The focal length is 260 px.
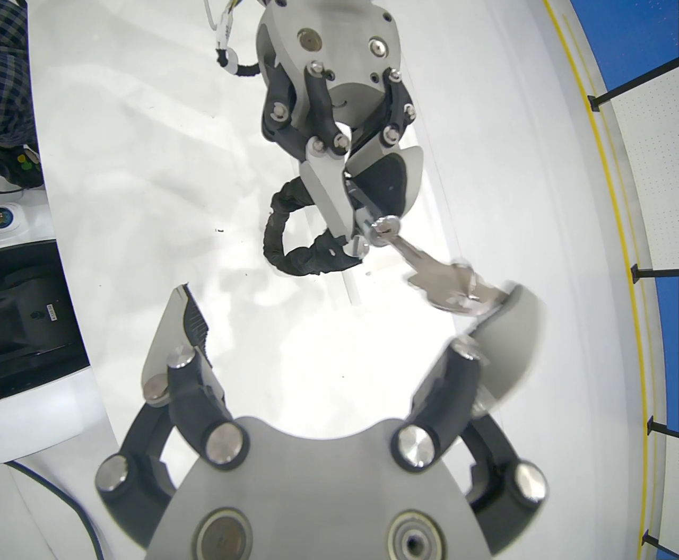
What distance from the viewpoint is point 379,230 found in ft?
0.406

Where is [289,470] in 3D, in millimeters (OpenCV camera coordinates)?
(-9, 44, 54)

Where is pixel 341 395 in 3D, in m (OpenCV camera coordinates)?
(0.020, 0.215, 0.435)

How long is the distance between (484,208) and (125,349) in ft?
5.356

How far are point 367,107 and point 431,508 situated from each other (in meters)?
0.171

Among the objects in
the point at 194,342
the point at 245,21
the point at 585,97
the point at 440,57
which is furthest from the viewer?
the point at 585,97

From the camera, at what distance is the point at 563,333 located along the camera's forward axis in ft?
5.066

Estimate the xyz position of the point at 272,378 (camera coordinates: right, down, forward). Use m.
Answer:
(-0.092, 0.171, 0.402)

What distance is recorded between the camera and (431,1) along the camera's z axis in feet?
4.617

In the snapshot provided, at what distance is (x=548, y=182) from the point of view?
1.616 m

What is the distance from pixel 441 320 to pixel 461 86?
1.610 metres

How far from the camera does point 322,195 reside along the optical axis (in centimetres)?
13.3

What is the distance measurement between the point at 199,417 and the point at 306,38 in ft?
0.527

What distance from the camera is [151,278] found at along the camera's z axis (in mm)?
356

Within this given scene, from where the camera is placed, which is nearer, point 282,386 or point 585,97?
point 282,386

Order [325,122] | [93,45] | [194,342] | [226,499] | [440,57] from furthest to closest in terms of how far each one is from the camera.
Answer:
[440,57] > [93,45] > [325,122] > [194,342] > [226,499]

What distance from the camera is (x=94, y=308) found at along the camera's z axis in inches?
13.04

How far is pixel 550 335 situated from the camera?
1499mm

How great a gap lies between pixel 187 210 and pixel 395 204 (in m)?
0.352

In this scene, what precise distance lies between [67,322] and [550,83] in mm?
3069

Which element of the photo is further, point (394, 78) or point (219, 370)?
point (219, 370)

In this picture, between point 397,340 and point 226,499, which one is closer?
point 226,499

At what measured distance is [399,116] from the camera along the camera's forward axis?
0.449 ft
